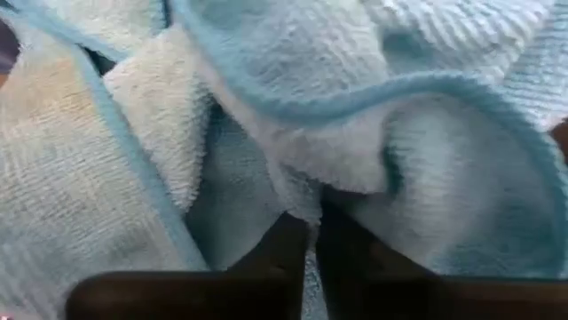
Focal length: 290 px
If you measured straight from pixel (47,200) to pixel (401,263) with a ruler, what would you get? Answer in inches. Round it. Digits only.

5

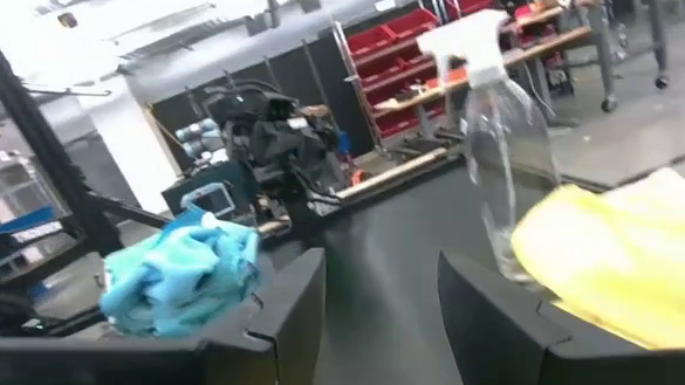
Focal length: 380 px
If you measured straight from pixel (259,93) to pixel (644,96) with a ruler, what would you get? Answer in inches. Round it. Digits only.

154

